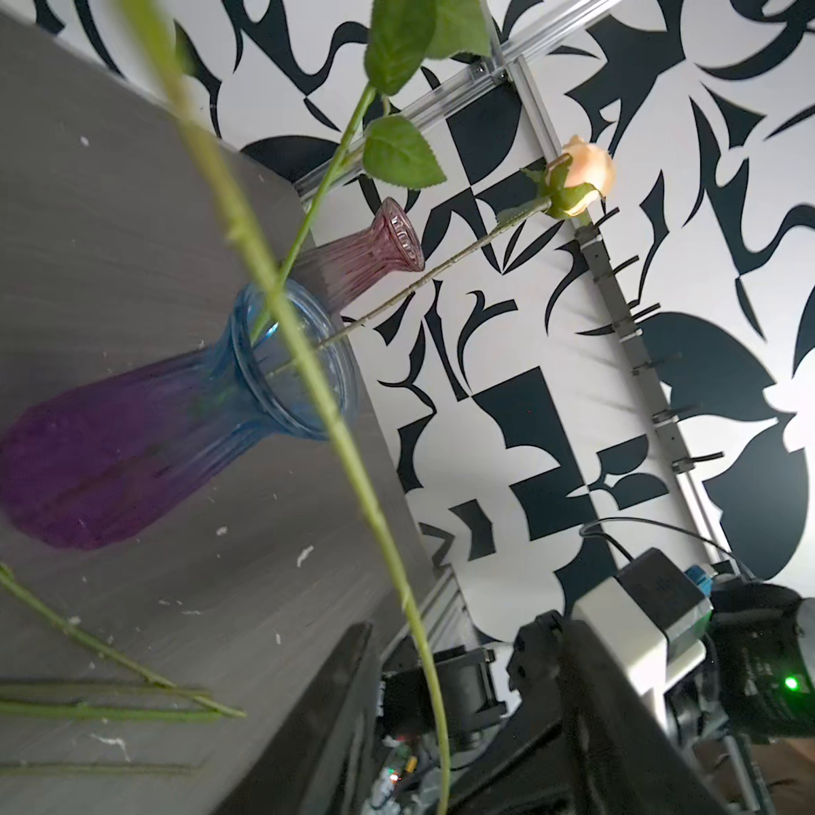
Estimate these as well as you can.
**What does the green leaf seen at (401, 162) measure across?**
3.3 cm

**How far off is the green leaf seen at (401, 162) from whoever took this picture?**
23.1 cm

